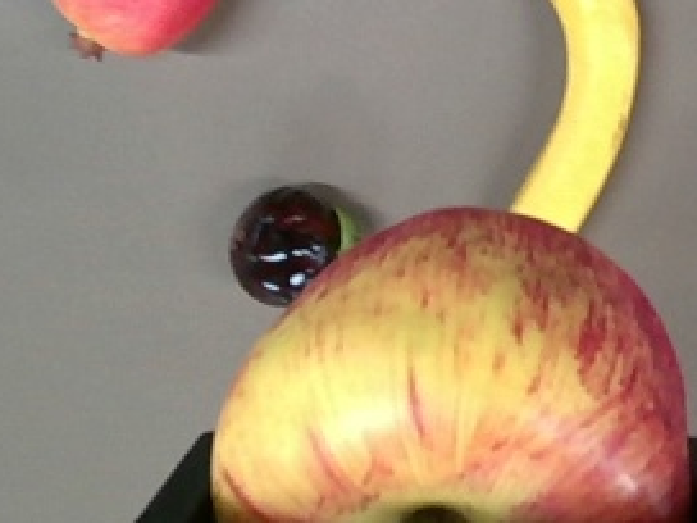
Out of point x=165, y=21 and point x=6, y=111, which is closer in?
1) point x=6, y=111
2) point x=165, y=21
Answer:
2
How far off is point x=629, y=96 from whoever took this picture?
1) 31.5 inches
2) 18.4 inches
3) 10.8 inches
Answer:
2
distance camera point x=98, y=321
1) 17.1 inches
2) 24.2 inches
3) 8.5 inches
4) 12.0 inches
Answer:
2
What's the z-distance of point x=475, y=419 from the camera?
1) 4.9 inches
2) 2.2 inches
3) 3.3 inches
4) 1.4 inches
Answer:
1
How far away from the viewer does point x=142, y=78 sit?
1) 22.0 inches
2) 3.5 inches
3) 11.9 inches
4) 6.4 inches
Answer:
1
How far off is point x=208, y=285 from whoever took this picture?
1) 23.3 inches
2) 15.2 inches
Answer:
1
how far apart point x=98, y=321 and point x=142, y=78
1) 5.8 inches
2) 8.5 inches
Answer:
1
